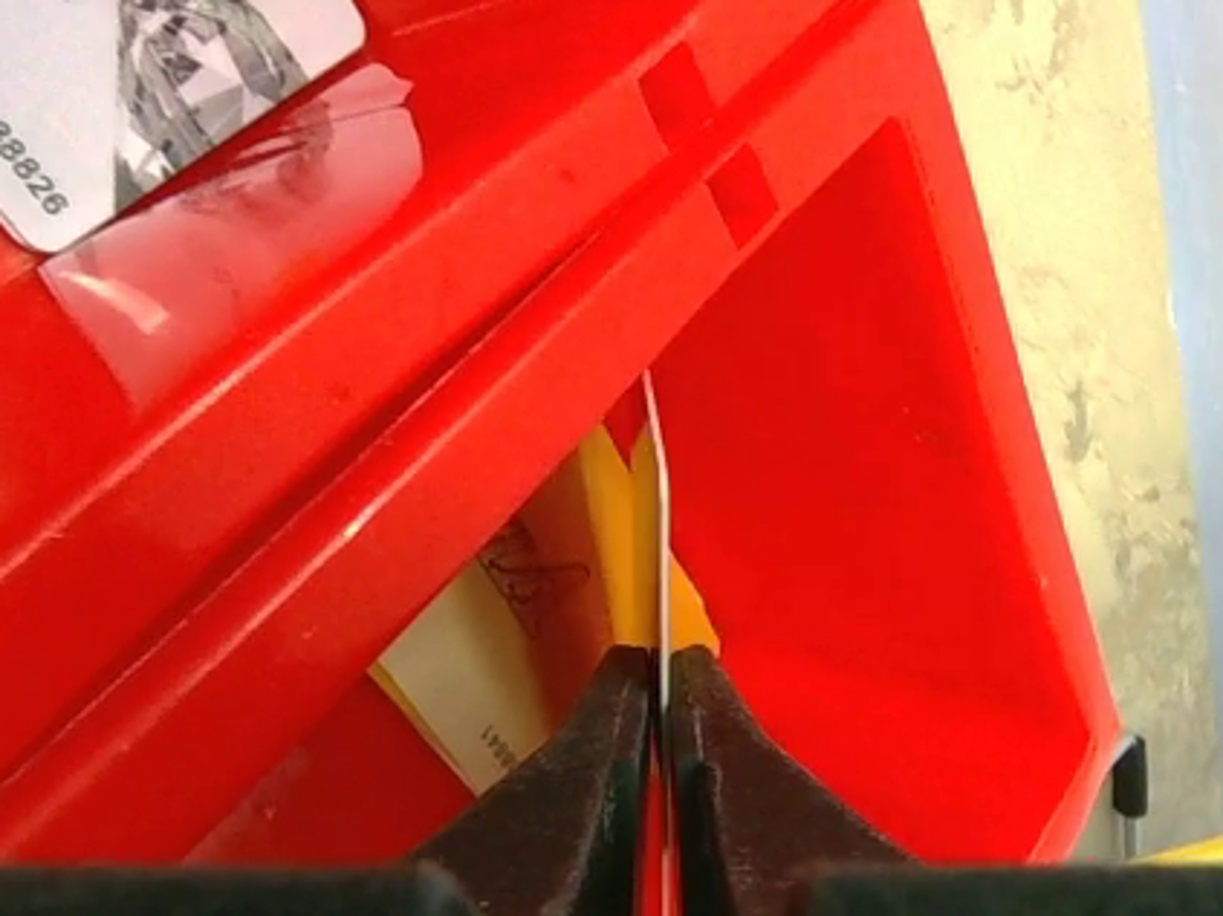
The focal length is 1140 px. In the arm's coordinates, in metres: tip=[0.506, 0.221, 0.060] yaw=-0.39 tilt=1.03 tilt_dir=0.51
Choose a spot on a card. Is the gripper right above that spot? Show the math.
Card: at (79, 10)
Spot straight below the gripper: (528, 635)
Error right in the image ~ -0.055 m
Error up in the image ~ 0.079 m
Image right, in the arm's axes = (cos(yaw), sin(yaw)) = (cos(-0.39), sin(-0.39)) = (0.925, -0.380)
Image up, in the arm's axes = (-sin(yaw), cos(yaw)) = (0.380, 0.925)
Move = error right * image right + error up * image up = -0.055 * (0.925, -0.380) + 0.079 * (0.380, 0.925) = (-0.021, 0.094) m
Goal = tip + move = (0.506, 0.221) + (-0.021, 0.094) = (0.485, 0.315) m
Length of the move = sqrt((-0.021)**2 + 0.094**2) = 0.096 m
Lined up (within 0.02 m)? 0.096 >= 0.02, so no
